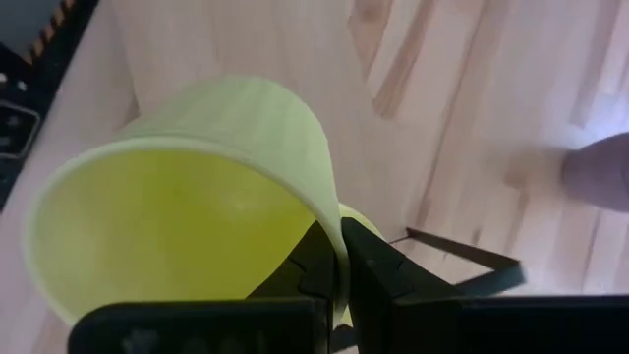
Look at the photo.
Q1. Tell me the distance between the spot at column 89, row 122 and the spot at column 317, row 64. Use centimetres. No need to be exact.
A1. 22

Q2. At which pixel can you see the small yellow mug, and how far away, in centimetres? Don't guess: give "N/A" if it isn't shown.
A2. column 188, row 198, 14 cm

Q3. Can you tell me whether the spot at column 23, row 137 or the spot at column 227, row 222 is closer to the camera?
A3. spot at column 227, row 222

